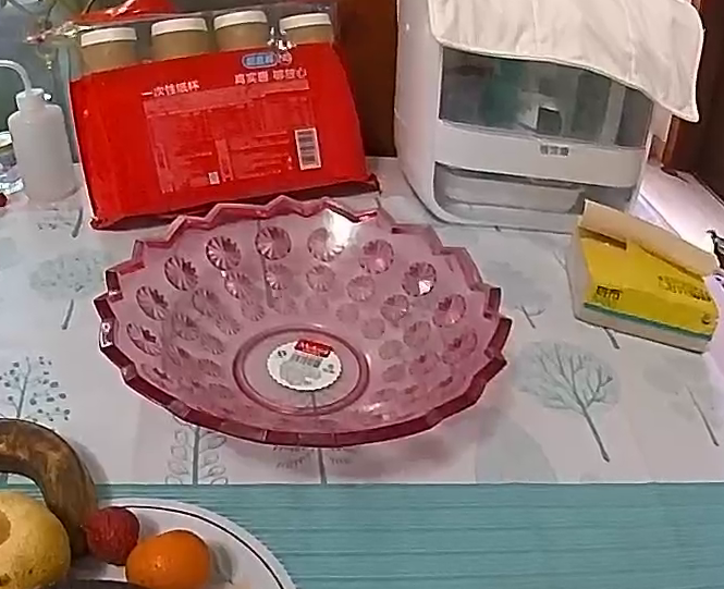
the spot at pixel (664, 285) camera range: 562 millimeters.
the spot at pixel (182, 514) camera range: 371 millimeters.
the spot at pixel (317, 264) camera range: 553 millimeters.
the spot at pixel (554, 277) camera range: 641 millimeters.
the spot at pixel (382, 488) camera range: 407 millimeters.
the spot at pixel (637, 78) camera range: 584 millimeters.
